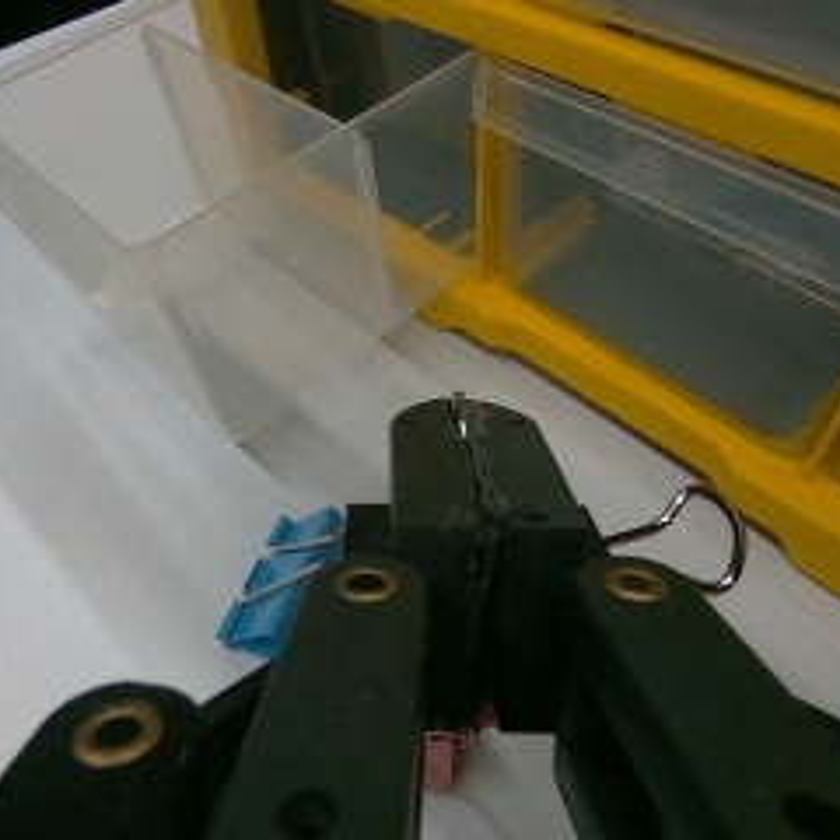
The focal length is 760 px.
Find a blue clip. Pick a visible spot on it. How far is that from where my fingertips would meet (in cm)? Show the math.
Where the fingertips would meet: at (454, 463), depth ≈ 11.2 cm
Blue clip: at (306, 544), depth ≈ 21.0 cm
Forward = object depth - fingertip depth = 21.0 - 11.2 = 9.8 cm
Right of the fingertips ≈ -3.3 cm
Down from the fingertips ≈ 2.8 cm
Distance = √(forward² + right² + down²) = √(9.8² + (-3.3)² + 2.8²) = 10.7 cm
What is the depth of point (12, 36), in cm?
55.0
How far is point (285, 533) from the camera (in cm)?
22.8
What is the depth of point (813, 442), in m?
0.20
